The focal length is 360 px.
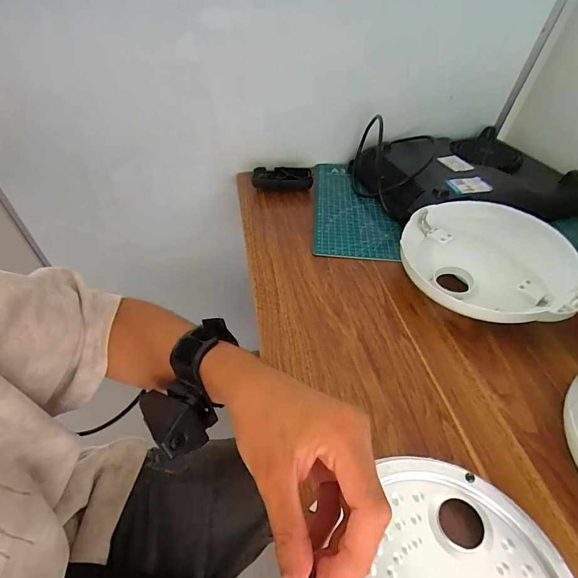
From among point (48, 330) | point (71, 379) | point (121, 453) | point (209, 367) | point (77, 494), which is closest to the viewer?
point (209, 367)

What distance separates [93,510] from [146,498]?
5.5 centimetres

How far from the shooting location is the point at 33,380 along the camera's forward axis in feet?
0.953

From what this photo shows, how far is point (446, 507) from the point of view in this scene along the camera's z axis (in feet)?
0.920

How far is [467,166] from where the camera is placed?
0.633 metres

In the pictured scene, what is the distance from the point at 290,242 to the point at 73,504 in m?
0.415

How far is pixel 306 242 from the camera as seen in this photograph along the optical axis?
0.555 meters

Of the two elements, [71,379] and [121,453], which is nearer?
[71,379]

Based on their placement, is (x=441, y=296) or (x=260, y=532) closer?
(x=441, y=296)

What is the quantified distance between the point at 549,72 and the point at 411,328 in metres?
0.610

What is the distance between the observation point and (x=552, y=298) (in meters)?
0.421

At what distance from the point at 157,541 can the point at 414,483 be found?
0.299m

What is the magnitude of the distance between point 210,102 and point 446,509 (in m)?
0.746

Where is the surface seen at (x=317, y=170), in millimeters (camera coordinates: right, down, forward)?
(58, -243, 736)

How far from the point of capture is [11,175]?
121.1 centimetres

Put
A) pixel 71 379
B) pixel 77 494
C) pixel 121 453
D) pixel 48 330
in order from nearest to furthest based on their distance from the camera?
1. pixel 48 330
2. pixel 71 379
3. pixel 77 494
4. pixel 121 453

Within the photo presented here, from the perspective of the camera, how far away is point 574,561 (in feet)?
0.889

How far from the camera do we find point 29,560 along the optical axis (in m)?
0.281

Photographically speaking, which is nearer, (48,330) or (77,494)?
(48,330)

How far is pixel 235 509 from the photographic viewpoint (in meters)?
0.448

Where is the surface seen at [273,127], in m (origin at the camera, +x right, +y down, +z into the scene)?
(-0.029, -0.307, 0.683)

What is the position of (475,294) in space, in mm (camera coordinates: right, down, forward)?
(221, 7, 426)

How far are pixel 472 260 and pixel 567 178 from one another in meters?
0.314
